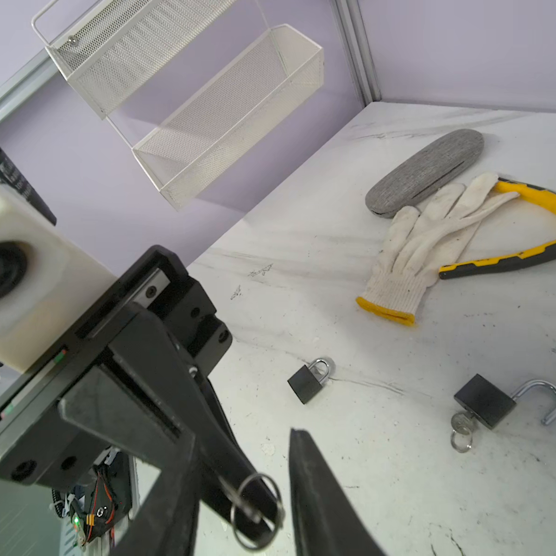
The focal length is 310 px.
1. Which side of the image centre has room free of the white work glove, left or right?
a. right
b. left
b.
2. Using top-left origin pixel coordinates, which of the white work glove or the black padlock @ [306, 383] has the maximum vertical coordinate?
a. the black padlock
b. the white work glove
a.
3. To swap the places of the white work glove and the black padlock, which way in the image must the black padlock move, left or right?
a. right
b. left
a.
